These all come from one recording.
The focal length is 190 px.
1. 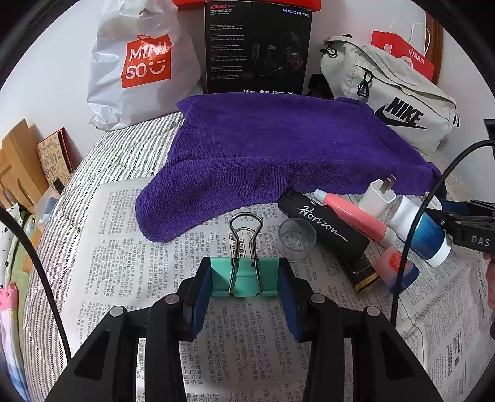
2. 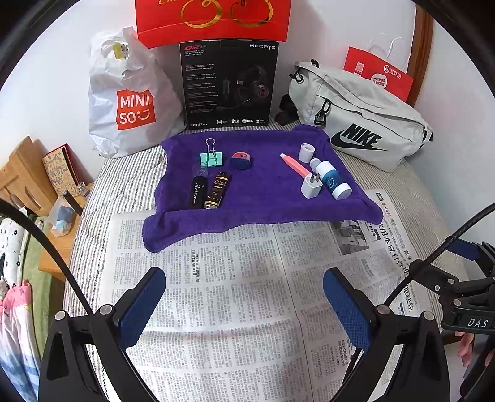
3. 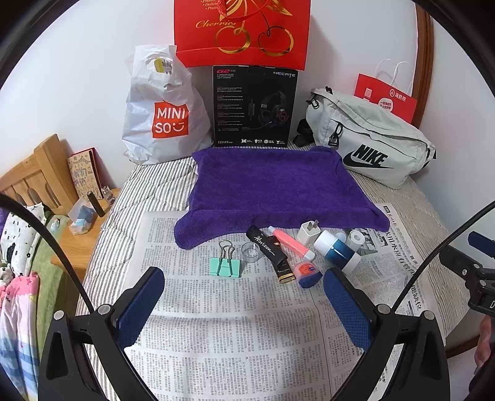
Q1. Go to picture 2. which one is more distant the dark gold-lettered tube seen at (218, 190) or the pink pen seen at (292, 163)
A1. the pink pen

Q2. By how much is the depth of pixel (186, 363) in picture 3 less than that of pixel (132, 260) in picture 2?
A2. 2.9 inches

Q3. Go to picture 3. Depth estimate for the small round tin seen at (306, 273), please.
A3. approximately 9.4 inches

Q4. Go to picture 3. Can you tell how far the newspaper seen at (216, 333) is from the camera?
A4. approximately 7.6 inches

